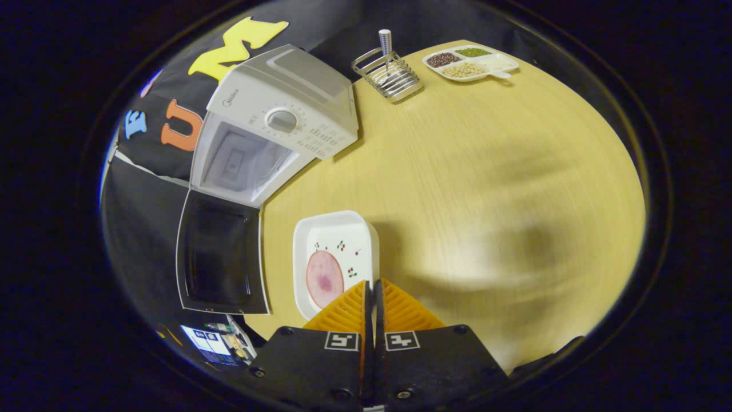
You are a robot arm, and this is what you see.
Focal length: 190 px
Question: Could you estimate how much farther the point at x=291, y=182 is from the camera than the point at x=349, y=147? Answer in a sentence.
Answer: The distance from the camera to the point at x=291, y=182 exceeds that to the point at x=349, y=147 by 10.8 centimeters.

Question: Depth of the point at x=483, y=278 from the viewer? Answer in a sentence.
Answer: The point at x=483, y=278 appears at a camera distance of 12.6 centimeters.

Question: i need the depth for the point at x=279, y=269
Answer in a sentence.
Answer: Relative to the camera, the point at x=279, y=269 sits at a depth of 34.0 centimeters.

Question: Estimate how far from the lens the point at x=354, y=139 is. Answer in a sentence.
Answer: From where the picture was taken, the point at x=354, y=139 is about 24.2 centimeters away.

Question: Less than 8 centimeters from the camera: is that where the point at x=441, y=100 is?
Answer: no

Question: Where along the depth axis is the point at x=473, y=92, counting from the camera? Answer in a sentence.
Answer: The photo places the point at x=473, y=92 at a depth of 16.5 centimeters.

